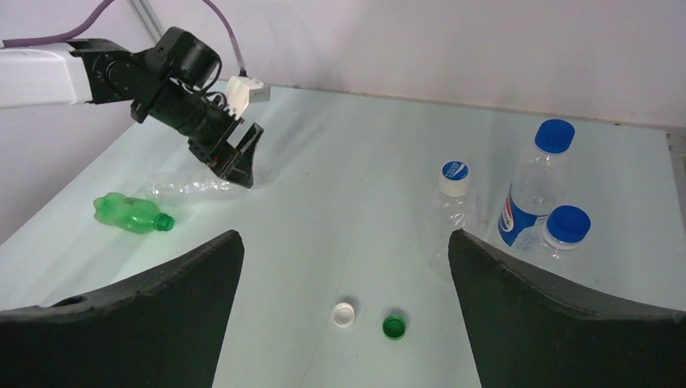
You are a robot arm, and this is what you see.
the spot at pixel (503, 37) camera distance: 594 millimetres
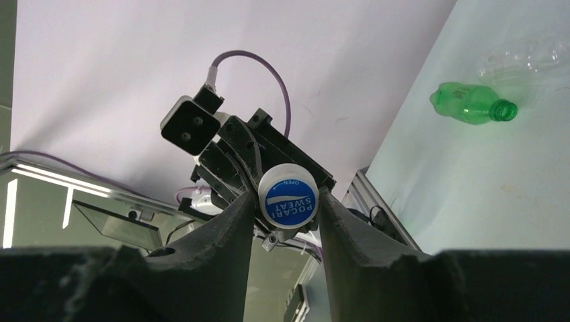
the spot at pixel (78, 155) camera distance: 790 millimetres
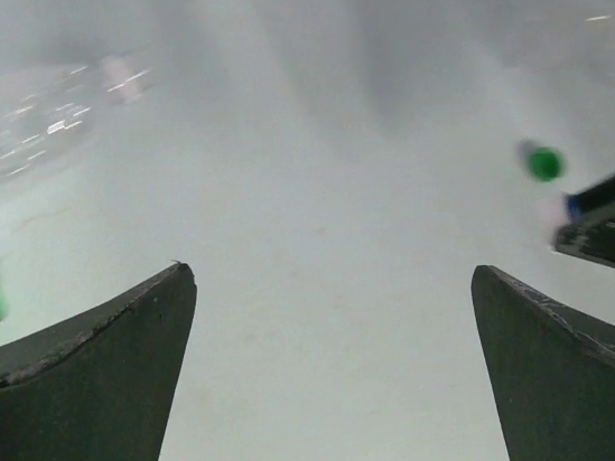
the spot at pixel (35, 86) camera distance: 337 millimetres
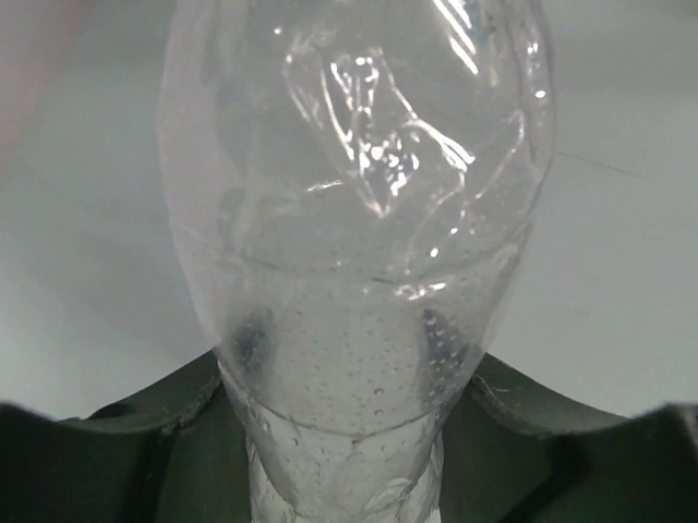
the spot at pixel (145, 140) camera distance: 463 millimetres
